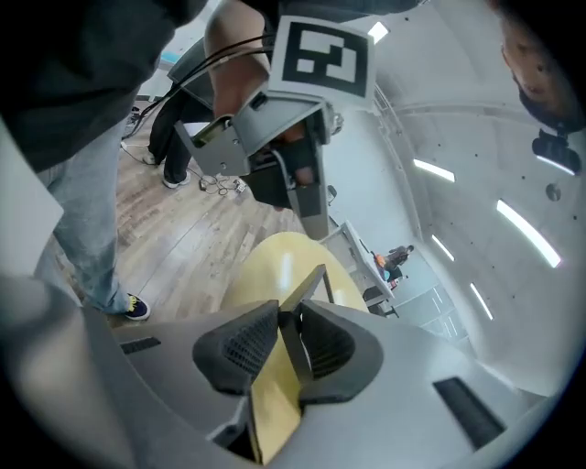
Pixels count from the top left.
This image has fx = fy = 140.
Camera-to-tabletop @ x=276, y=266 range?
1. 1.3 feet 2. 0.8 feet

2

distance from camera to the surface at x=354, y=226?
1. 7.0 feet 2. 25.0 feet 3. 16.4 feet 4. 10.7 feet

3

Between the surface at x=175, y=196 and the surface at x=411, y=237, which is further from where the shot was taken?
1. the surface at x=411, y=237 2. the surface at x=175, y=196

1

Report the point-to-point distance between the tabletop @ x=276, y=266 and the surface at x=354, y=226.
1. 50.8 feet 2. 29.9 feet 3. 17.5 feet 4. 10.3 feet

3

